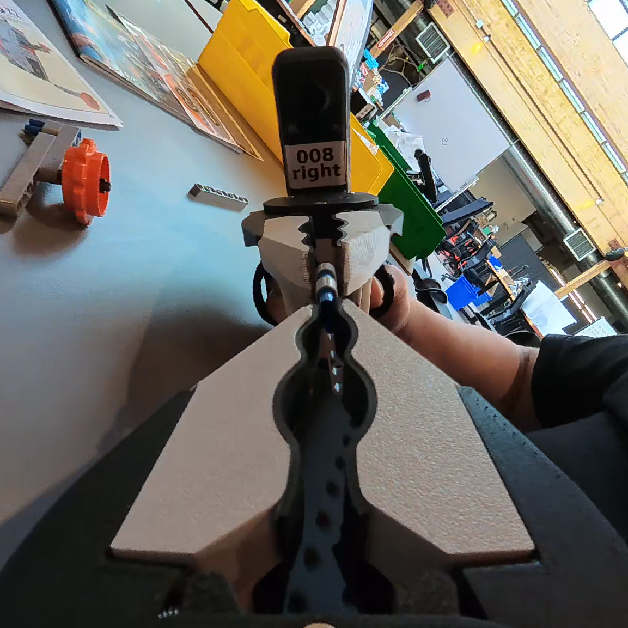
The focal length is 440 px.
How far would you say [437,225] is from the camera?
954mm

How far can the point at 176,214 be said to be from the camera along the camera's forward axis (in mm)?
317

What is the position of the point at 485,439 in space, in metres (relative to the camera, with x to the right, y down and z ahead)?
(0.033, 0.024, 0.080)

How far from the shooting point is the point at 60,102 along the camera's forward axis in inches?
11.38

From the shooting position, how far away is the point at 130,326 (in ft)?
0.699

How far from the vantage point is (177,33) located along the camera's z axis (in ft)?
2.069

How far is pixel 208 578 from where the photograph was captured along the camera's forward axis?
5.9 centimetres

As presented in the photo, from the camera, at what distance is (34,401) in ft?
0.507

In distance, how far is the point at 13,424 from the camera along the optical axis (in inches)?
5.70

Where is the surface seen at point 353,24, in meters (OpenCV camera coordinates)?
(0.132, -0.888, 1.418)

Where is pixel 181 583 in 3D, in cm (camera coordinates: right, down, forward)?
(-1.8, 3.8, 6.0)

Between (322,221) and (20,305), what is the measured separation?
0.159 metres

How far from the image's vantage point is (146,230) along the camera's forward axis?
0.899ft

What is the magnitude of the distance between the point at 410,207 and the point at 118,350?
851mm

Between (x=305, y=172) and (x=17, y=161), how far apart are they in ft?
0.525
